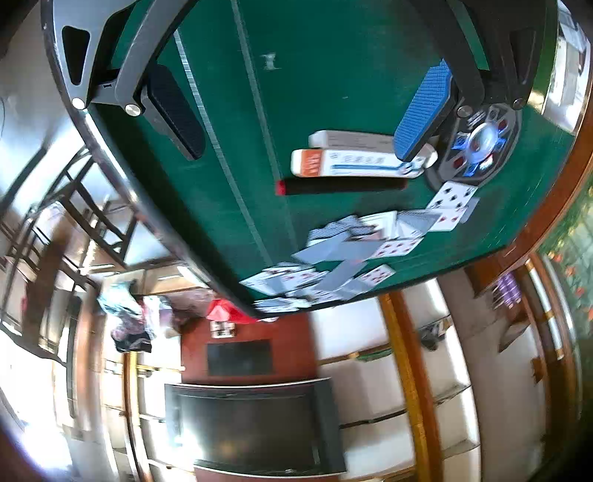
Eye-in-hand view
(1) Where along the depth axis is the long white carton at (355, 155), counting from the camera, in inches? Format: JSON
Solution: {"result_in": 7.8}
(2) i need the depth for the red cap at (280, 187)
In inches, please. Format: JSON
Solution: {"result_in": 8.8}
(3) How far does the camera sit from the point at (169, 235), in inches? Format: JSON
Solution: {"result_in": 9.9}
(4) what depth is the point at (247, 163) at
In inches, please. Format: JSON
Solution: {"result_in": 8.2}
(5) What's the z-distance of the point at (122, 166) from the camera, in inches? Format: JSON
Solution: {"result_in": 6.4}
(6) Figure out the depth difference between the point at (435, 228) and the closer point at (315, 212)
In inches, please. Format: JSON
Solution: {"result_in": 2.7}
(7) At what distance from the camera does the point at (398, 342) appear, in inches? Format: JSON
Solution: {"result_in": 47.8}
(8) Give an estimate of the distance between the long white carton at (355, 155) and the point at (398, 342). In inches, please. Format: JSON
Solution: {"result_in": 55.9}
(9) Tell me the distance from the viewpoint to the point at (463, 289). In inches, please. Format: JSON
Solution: {"result_in": 54.5}
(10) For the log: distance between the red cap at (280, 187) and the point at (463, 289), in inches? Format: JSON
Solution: {"result_in": 71.2}
